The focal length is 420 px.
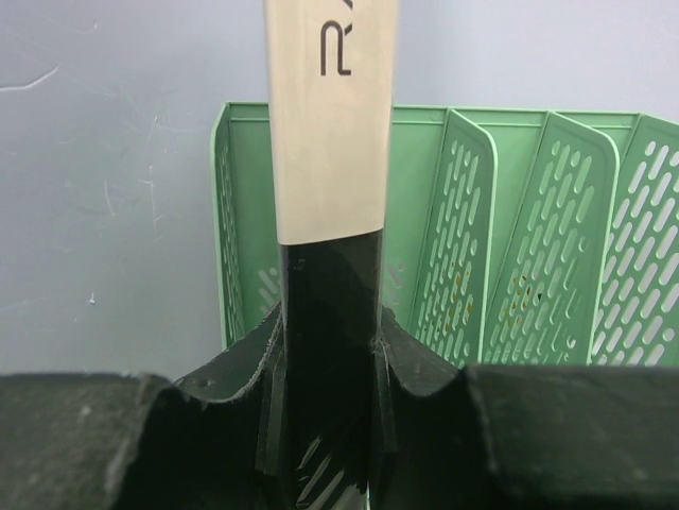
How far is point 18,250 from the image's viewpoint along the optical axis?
0.741 ft

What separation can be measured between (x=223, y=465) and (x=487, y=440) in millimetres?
36

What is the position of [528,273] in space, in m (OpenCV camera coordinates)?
(0.154, 0.013, 0.338)

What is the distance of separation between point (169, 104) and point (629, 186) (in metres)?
0.353

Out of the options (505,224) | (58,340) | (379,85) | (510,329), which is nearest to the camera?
(379,85)

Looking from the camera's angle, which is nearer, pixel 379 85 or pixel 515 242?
pixel 379 85

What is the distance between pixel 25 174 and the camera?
8.63 inches

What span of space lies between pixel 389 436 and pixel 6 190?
9.37 inches

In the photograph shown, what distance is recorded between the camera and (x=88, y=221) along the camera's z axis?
0.261 m

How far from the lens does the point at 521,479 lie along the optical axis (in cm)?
3.2

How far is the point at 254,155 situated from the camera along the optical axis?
265 millimetres

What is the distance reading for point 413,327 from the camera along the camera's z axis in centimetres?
38.6

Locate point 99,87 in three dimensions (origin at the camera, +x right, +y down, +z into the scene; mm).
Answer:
(-143, -100, 244)

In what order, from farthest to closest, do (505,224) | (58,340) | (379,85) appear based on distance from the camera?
(505,224) > (58,340) > (379,85)

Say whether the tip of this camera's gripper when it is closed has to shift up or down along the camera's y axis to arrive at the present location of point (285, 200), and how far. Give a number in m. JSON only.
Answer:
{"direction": "up", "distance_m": 0.029}

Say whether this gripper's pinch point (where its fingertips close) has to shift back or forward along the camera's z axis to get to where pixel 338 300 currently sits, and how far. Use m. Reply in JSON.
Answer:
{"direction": "back", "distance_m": 0.060}

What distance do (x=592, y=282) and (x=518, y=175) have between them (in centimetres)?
9.5

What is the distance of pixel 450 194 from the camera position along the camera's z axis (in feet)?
1.007

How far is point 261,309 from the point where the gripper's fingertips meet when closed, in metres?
0.189

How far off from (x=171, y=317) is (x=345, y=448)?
290 mm

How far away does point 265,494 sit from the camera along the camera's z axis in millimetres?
77

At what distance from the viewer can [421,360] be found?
3.47 inches

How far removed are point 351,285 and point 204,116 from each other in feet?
0.962

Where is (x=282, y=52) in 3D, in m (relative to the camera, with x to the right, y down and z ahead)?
(-0.010, -0.034, 0.069)

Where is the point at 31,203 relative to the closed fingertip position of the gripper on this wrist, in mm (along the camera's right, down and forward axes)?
(-166, -48, 77)

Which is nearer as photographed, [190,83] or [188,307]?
[190,83]

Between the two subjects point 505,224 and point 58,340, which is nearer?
point 58,340
